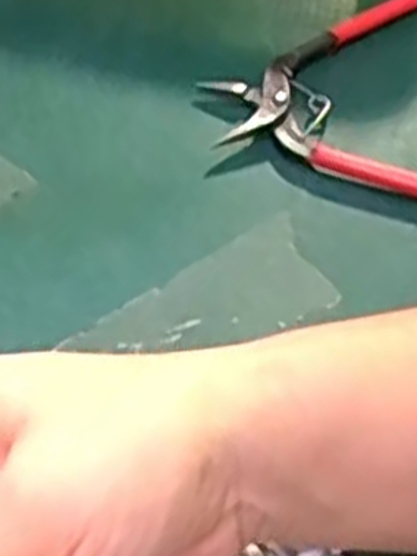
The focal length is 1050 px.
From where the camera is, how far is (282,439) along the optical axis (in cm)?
25.3

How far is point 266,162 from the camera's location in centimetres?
39.9

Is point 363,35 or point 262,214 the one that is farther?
point 363,35

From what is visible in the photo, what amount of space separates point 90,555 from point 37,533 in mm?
12

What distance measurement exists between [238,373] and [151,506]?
40 millimetres

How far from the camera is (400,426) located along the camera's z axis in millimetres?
264

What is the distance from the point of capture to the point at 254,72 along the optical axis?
419mm

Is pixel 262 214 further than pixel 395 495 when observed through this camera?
Yes

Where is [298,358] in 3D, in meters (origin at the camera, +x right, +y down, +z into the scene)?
(0.023, 0.020, 0.266)

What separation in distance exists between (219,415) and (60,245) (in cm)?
14.9

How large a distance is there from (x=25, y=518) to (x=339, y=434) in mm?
79

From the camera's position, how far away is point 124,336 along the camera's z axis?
35.4 centimetres

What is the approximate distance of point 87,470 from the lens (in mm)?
226

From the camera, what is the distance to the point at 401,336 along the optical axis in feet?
0.911

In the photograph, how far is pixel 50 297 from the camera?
36.6 cm

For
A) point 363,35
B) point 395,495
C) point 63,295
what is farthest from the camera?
point 363,35

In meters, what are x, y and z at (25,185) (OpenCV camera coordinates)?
(-0.068, -0.035, 0.394)

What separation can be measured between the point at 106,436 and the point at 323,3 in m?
0.283

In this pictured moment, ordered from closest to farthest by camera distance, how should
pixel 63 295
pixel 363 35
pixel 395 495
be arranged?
pixel 395 495 < pixel 63 295 < pixel 363 35

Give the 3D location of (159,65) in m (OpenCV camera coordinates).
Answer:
(-0.020, -0.088, 0.432)

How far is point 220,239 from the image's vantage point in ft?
1.251

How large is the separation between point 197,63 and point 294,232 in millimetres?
93
